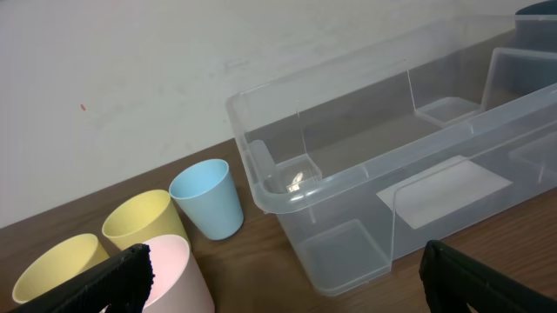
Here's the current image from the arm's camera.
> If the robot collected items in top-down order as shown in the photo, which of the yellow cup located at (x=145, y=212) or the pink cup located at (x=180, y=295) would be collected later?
The pink cup
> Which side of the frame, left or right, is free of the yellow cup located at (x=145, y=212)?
Right
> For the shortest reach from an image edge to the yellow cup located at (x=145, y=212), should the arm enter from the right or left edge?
Left
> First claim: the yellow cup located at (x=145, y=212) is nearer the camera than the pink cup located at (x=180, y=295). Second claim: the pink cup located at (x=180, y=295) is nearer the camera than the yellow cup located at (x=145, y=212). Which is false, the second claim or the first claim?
The first claim
